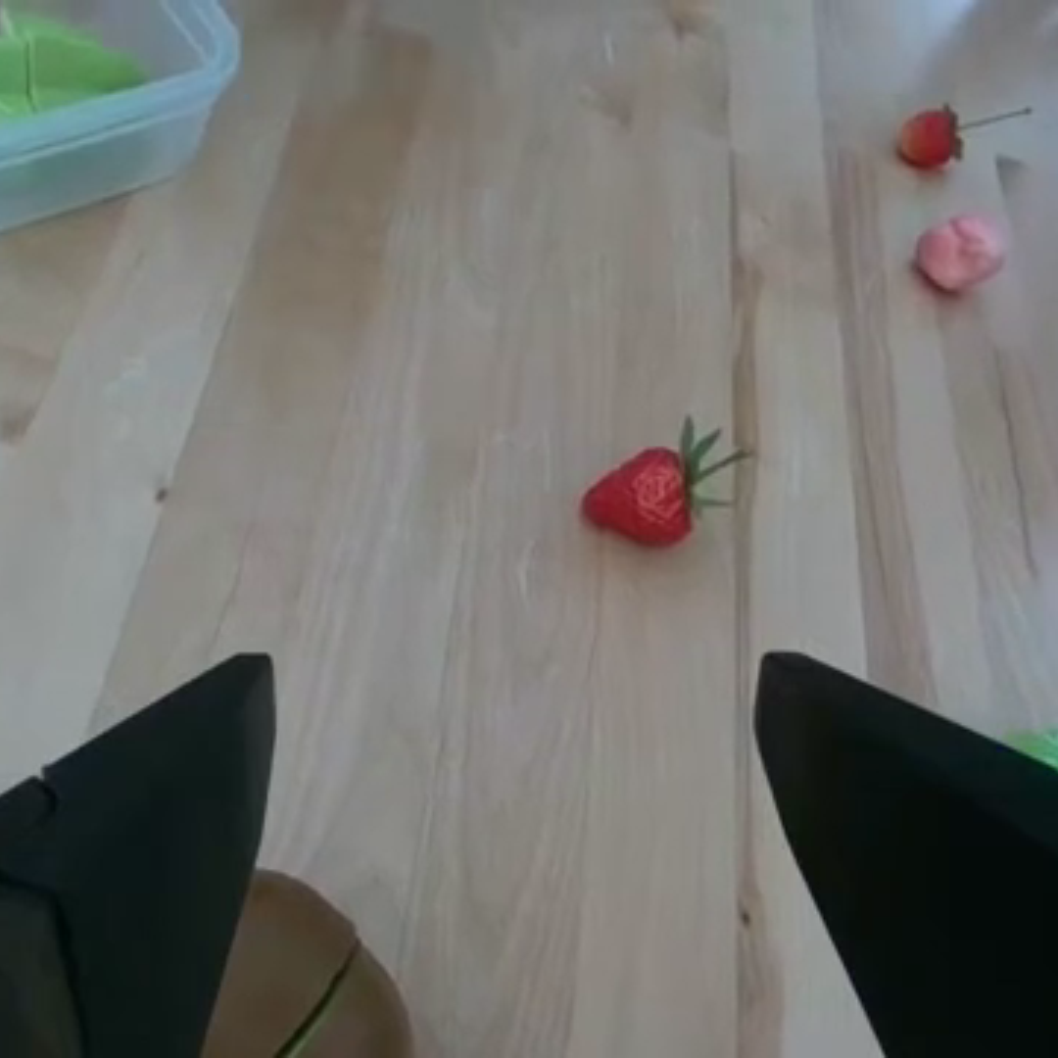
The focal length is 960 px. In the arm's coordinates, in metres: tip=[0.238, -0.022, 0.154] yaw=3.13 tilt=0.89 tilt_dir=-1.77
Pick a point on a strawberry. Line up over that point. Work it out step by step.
Strawberry: pixel (645, 501)
Where the gripper would land: (345, 919)
Gap right in the picture ~ 0.086 m
Gap up in the picture ~ 0.121 m
Picture right, in the arm's axes = (cos(yaw), sin(yaw)) = (cos(3.13), sin(3.13)) = (-1.000, 0.012)
Picture up, in the arm's axes = (-sin(yaw), cos(yaw)) = (-0.012, -1.000)
Move = gap right * picture right + gap up * picture up = 0.086 * (-1.000, 0.012) + 0.121 * (-0.012, -1.000) = (-0.087, -0.120) m
New position = tip + move = (0.238, -0.022) + (-0.087, -0.120) = (0.151, -0.142) m
Distance to move = sqrt((-0.087)**2 + (-0.120)**2) = 0.148 m
Lined up before moving (within 0.02 m)? 0.148 >= 0.02, so no
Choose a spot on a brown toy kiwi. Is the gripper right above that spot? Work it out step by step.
Brown toy kiwi: pixel (310, 1003)
Where the gripper would land: (345, 919)
Gap right in the picture ~ -0.012 m
Gap up in the picture ~ -0.023 m
Picture right, in the arm's axes = (cos(yaw), sin(yaw)) = (cos(3.13), sin(3.13)) = (-1.000, 0.012)
Picture up, in the arm's axes = (-sin(yaw), cos(yaw)) = (-0.012, -1.000)
Move = gap right * picture right + gap up * picture up = -0.012 * (-1.000, 0.012) + (-0.023) * (-0.012, -1.000) = (0.012, 0.023) m
New position = tip + move = (0.238, -0.022) + (0.012, 0.023) = (0.250, 0.001) m
Distance to move = sqrt(0.012**2 + 0.023**2) = 0.026 m
Lined up (within 0.02 m)? 0.026 >= 0.02, so no
